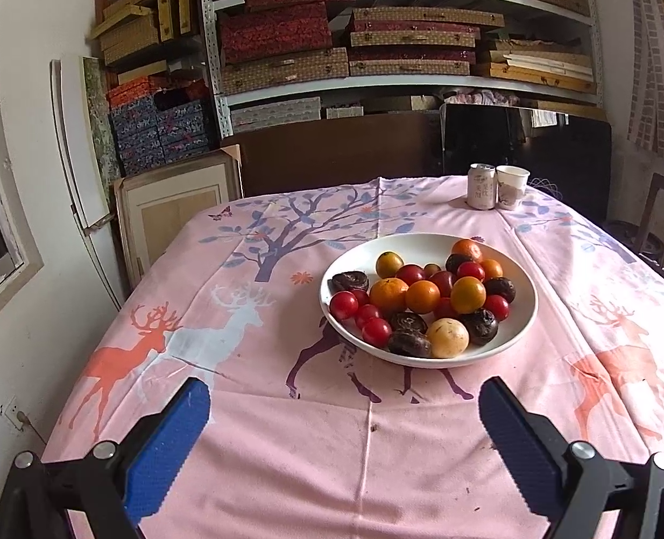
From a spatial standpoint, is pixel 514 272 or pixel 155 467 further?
pixel 514 272

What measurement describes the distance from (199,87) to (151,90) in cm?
25.5

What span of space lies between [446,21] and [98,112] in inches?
66.51

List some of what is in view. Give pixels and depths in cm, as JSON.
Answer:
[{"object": "pink deer-print tablecloth", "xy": [261, 450], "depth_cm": 24.1}, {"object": "white plate", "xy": [509, 327], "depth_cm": 31.5}, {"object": "can", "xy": [481, 187], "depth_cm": 62.4}, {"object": "paper cup", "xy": [511, 187], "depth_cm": 60.3}]

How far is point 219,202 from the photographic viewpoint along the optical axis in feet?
4.457

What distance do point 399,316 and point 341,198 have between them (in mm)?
484

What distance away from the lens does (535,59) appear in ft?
3.585

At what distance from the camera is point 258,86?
48.05 inches

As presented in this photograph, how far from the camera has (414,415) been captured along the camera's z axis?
260 mm

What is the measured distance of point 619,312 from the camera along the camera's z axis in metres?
0.314

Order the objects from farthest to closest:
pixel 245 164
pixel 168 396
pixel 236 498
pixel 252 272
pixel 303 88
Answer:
1. pixel 245 164
2. pixel 303 88
3. pixel 252 272
4. pixel 168 396
5. pixel 236 498

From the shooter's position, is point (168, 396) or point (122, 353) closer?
point (168, 396)

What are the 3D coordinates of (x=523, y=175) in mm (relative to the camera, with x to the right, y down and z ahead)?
(390, -198, 579)

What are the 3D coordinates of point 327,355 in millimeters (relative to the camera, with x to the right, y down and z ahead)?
(-5, 90, 339)

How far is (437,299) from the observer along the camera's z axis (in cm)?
33.0

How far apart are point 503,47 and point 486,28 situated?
131 mm

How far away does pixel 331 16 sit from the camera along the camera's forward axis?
1202 mm

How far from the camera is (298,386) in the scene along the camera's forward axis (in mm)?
306
